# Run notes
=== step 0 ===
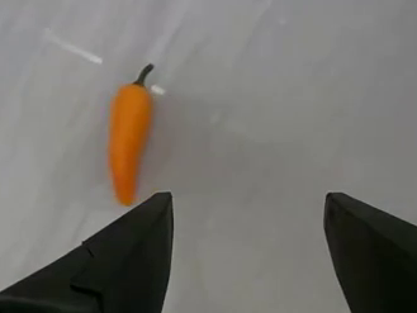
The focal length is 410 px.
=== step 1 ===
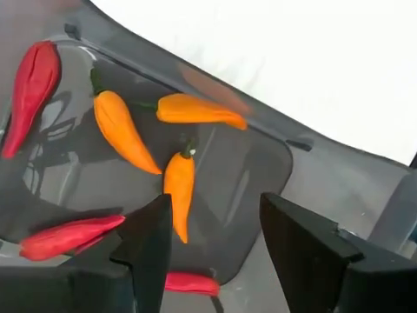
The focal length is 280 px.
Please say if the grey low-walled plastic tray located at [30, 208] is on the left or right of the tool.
left
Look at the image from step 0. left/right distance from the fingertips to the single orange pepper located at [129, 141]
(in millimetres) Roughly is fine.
left by 49
